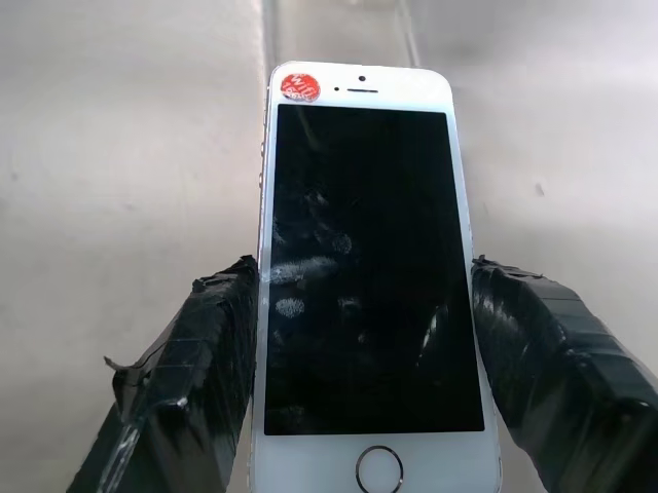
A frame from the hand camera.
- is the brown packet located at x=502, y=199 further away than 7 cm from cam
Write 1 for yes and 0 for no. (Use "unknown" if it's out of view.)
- unknown
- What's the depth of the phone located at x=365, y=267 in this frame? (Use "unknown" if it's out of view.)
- 9.9 cm
